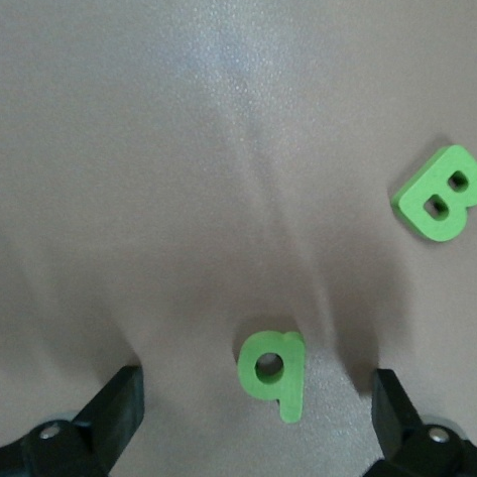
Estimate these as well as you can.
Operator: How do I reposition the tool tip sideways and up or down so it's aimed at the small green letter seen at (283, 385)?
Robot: That's 1.0 centimeters to the right and 1.1 centimeters up.
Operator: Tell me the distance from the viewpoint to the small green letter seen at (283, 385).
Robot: The depth is 14.2 centimeters.
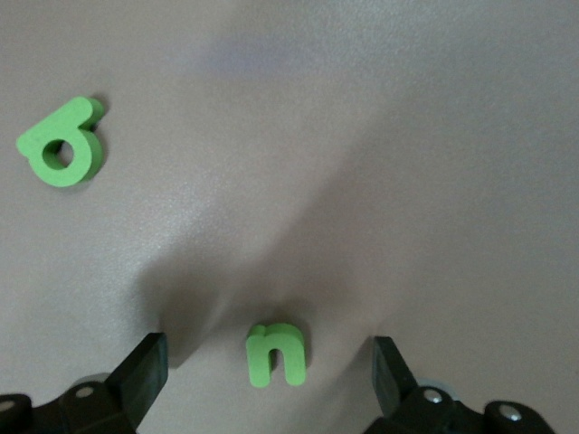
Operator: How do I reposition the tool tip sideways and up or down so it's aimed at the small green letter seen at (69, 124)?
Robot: That's 7.0 centimeters to the left and 10.0 centimeters up.
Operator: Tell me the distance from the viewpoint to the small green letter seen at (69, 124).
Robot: The depth is 12.5 centimeters.
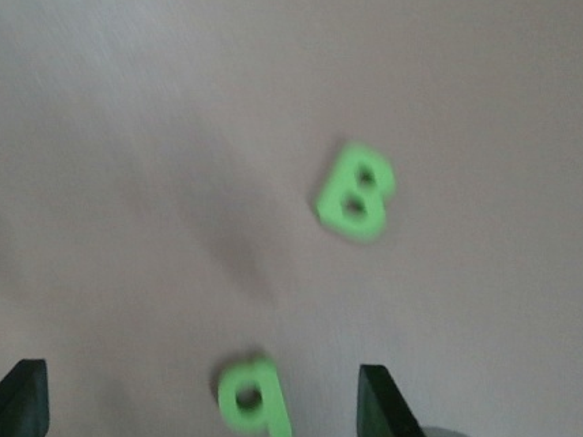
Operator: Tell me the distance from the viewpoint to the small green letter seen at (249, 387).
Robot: The depth is 20.2 centimeters.
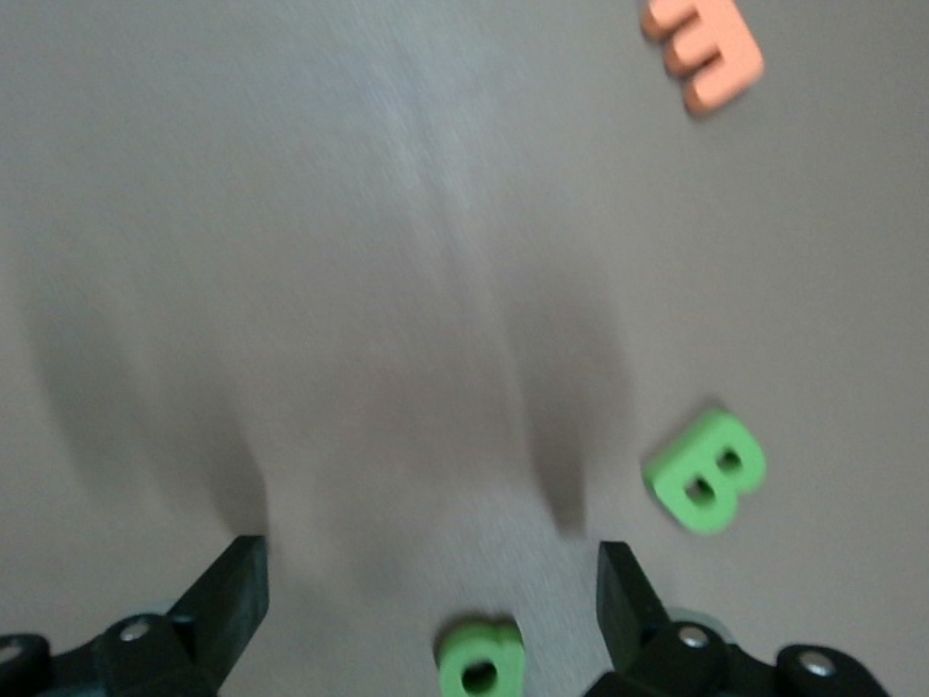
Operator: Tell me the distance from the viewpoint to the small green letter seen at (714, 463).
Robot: The depth is 16.0 centimeters.
